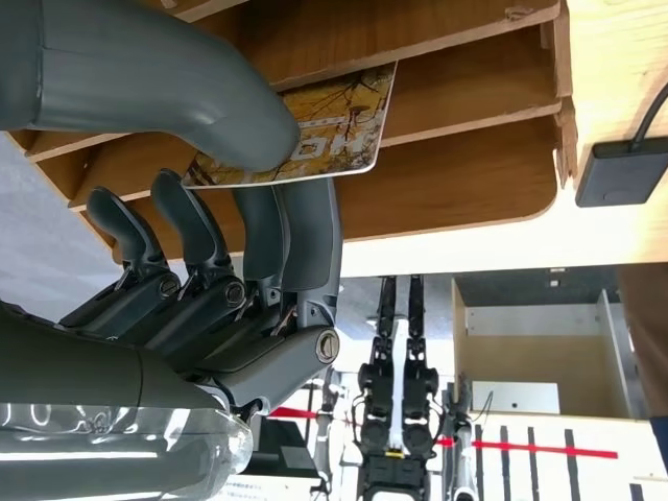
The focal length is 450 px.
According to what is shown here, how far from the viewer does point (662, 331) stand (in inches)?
19.61

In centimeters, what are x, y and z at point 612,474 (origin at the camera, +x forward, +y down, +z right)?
(265.5, 134.9, 167.4)

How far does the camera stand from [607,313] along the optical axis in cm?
220.2

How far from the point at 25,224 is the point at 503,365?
8.103 ft

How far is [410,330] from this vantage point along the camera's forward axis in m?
1.909

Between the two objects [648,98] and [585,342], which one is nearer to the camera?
[648,98]

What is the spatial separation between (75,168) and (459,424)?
6.078 ft

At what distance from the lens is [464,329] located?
2542mm

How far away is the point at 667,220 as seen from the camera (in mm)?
374

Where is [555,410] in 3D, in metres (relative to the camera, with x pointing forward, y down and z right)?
(1.863, 0.673, 0.931)

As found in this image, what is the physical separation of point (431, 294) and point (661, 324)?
74.41 inches

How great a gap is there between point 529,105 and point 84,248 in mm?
2461

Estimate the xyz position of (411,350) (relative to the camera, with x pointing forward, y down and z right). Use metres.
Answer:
(1.882, 0.420, 0.327)

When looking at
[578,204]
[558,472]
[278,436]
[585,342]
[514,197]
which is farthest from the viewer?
[558,472]

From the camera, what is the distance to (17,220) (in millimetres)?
2010

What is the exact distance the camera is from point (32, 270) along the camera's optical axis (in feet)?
8.401

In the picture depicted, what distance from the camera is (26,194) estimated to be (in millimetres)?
1794

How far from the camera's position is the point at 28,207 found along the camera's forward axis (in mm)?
1884

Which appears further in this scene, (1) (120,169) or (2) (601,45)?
(2) (601,45)

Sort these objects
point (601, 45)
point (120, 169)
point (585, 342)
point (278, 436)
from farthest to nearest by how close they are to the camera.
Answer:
point (585, 342), point (278, 436), point (601, 45), point (120, 169)

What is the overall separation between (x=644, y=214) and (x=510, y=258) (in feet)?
0.424

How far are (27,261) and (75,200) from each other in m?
2.738

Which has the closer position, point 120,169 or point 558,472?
point 120,169
